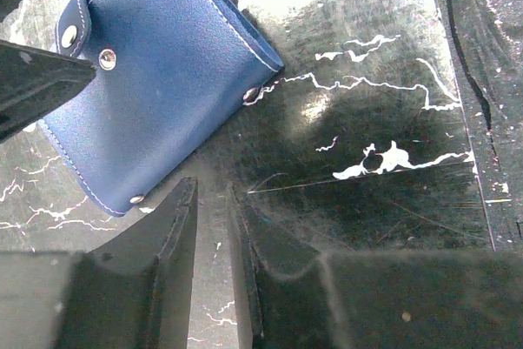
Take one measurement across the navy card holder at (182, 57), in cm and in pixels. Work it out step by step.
True size ≈ 7.9 cm
Edge pixels: (69, 1), (202, 142)
Apparent size = sqrt((202 - 69)^2 + (142 - 1)^2) = 194 px
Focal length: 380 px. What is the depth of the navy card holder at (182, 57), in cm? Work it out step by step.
Distance from the camera = focal length * true size / apparent size = 380 * 7.9 / 194 = 15.5 cm
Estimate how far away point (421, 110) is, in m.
0.124
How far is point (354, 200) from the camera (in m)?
0.139
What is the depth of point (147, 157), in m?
0.156
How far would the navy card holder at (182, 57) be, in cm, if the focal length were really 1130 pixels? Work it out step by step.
Distance from the camera = focal length * true size / apparent size = 1130 * 7.9 / 194 = 46.0 cm
